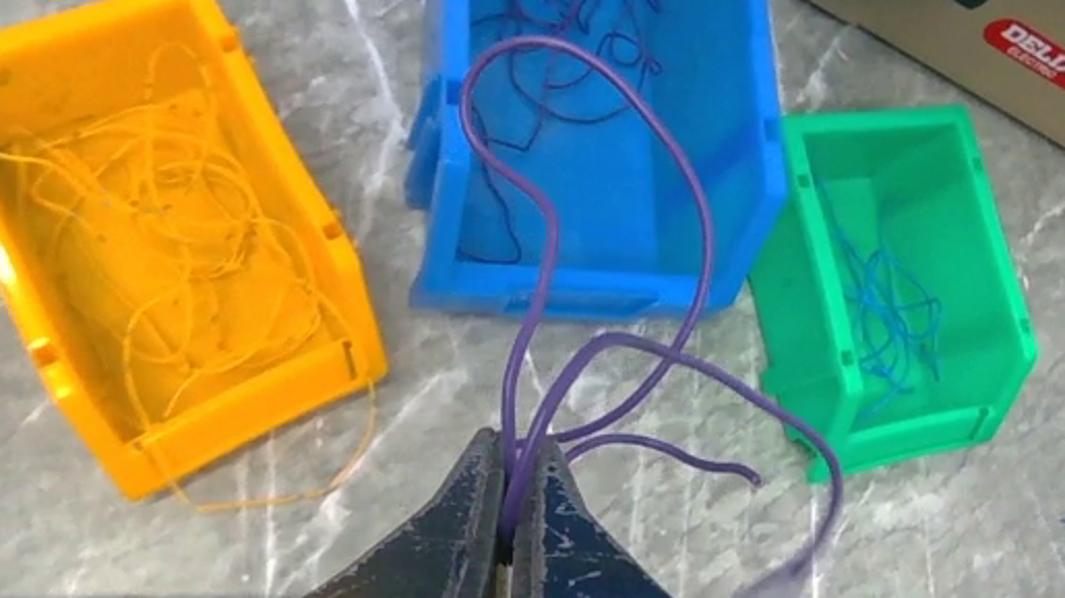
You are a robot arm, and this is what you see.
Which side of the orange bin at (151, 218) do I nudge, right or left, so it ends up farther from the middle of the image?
right
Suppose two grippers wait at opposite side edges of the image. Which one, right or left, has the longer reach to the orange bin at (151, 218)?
right
